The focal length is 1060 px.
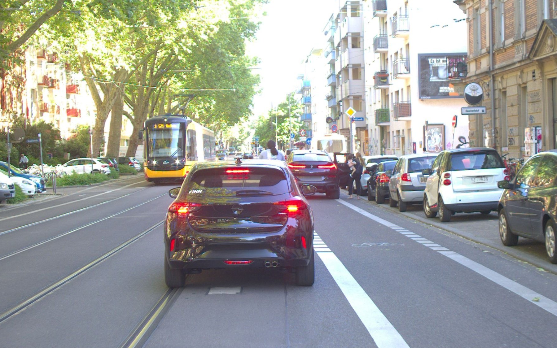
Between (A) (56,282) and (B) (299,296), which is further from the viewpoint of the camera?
(A) (56,282)

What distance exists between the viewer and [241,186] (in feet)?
38.5

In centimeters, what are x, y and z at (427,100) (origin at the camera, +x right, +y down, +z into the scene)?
(918, -451, 6520)

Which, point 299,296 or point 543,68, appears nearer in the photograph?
point 299,296

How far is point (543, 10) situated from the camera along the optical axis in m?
37.8

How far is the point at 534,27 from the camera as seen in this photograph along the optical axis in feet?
128

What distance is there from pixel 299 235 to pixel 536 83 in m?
29.9

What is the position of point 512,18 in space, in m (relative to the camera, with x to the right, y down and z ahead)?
(9.53, -6.29, 43.22)

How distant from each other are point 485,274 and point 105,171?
175ft

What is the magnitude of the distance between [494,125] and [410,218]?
21.2 metres

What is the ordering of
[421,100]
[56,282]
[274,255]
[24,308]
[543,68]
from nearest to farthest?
[24,308] < [274,255] < [56,282] < [543,68] < [421,100]

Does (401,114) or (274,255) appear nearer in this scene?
(274,255)

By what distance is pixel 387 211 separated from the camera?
91.5 ft

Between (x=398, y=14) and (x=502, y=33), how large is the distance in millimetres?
33970

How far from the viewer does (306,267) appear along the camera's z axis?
1126 cm

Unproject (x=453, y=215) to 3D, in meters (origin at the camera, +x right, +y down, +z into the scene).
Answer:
(3.70, 0.86, 22.43)

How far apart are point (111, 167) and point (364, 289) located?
58.2 meters

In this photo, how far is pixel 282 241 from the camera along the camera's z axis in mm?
11311

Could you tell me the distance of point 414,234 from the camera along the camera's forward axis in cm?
1986

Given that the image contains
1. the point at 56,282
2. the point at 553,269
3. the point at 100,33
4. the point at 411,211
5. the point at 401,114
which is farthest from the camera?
the point at 401,114

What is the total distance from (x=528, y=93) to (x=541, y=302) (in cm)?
3048

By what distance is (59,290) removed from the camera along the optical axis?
12241mm

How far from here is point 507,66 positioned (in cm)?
4261
